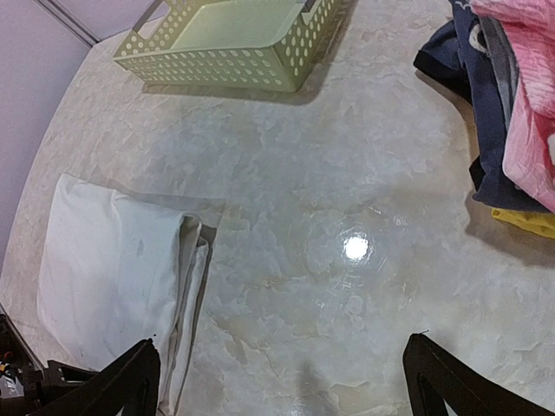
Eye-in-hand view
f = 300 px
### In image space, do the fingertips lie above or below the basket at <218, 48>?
The fingertips appear below the basket at <218, 48> in the picture.

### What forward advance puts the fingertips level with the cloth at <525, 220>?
That'd be 8.8 cm.

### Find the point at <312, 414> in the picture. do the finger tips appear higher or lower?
In the picture, the finger tips appear higher than the point at <312, 414>.

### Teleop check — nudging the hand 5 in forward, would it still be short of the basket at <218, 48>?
Yes.

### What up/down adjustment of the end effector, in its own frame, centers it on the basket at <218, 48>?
You'd move 12.0 cm up.

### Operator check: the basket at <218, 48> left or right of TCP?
I'm going with left.

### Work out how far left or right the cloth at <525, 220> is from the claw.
For the cloth at <525, 220>: 18.7 cm right.

